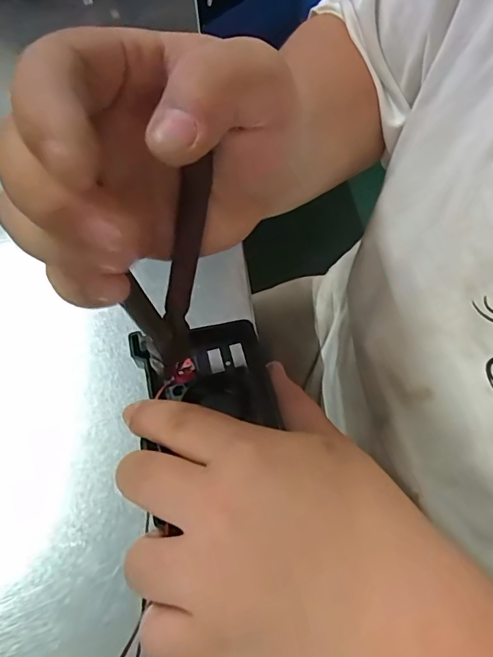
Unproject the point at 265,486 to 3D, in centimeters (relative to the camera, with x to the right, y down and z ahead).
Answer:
(0.8, 5.5, 17.5)

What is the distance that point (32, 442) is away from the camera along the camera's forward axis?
0.974m

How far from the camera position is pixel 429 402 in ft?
0.860

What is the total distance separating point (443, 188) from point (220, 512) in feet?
0.609

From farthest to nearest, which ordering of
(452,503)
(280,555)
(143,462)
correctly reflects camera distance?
(452,503) → (143,462) → (280,555)

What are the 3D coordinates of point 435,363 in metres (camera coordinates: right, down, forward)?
(0.107, 0.018, 0.255)

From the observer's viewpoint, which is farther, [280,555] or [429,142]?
[429,142]

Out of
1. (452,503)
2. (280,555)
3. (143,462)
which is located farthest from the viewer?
(452,503)

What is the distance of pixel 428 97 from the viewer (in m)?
0.244

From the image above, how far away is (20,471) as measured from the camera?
96.7cm

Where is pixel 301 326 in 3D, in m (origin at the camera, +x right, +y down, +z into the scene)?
(0.054, -0.005, 0.437)

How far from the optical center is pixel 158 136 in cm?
12.9

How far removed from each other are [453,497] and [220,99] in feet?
0.762

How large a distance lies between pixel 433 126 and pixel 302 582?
0.218m

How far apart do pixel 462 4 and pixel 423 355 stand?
0.187m

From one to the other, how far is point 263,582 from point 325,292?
1.019ft

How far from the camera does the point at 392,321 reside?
0.890ft

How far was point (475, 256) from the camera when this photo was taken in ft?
0.713

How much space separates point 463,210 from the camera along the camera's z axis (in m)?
0.217

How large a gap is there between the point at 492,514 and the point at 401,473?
0.055 m

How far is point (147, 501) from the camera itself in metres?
0.203

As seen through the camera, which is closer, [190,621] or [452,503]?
[190,621]

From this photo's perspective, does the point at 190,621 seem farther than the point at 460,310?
No
